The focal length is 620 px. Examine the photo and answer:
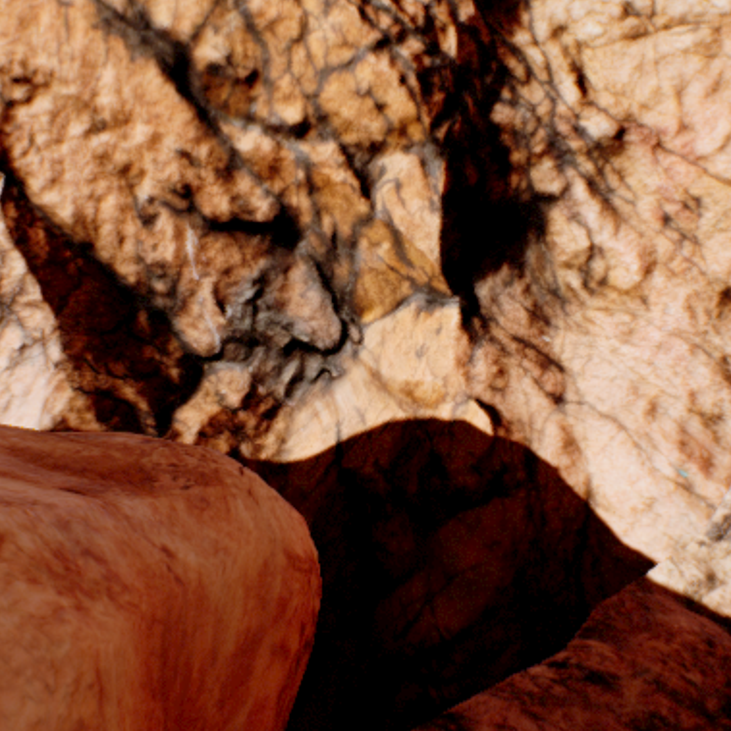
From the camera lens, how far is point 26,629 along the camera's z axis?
230cm

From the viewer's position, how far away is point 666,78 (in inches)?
556

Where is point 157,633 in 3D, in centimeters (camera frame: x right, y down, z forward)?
(-123, 158, 371)

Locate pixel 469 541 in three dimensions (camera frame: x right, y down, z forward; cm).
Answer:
(198, 331, 1173)

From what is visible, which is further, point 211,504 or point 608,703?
point 608,703

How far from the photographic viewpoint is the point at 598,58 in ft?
47.5

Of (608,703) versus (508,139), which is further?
(508,139)

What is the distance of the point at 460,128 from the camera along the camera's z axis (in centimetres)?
1367

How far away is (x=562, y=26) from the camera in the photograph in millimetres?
14596

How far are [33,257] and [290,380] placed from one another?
23.6ft

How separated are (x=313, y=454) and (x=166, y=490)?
945cm

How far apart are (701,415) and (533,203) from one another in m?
6.14

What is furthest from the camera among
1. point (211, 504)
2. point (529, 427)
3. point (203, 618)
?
point (529, 427)

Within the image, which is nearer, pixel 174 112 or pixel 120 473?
pixel 120 473

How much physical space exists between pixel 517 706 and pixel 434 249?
946 centimetres

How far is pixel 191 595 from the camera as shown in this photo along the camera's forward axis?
184 inches

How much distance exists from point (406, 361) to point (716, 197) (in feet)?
25.6

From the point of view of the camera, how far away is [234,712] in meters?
5.42

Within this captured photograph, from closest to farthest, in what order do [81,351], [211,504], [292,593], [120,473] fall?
1. [120,473]
2. [211,504]
3. [292,593]
4. [81,351]

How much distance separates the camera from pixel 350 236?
582 inches

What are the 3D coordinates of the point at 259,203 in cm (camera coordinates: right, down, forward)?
(-263, -404, 1527)

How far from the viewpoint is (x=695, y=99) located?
13.9 metres

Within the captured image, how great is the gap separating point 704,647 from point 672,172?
34.4 ft
